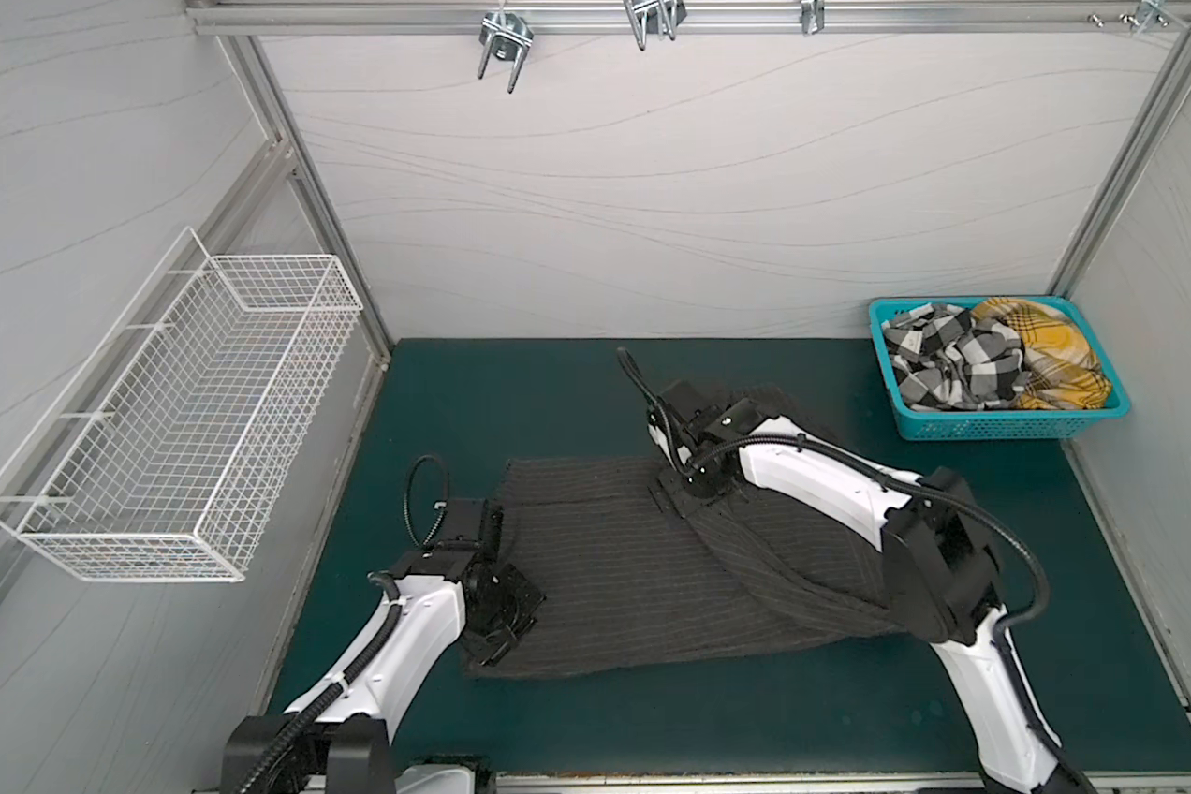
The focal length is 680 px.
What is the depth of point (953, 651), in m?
0.588
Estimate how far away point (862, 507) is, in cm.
59.6
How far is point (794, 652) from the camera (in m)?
0.881
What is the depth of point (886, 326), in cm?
117.9
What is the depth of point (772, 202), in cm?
105.6
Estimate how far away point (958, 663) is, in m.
0.601
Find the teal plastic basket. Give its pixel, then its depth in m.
(918, 425), 1.065 m
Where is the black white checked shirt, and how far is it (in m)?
(945, 357), 1.119 m
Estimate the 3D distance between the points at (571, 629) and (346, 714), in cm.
47.3
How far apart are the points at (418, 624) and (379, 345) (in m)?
0.830
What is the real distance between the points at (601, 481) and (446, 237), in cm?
46.8
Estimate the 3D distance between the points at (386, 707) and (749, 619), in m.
0.538
